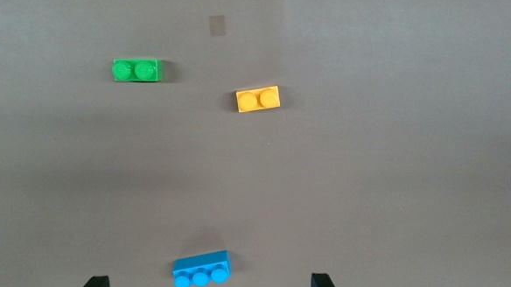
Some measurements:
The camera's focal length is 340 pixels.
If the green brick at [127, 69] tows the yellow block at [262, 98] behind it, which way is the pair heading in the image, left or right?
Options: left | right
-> left
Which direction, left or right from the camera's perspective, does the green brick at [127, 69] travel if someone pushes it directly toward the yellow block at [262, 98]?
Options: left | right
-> right
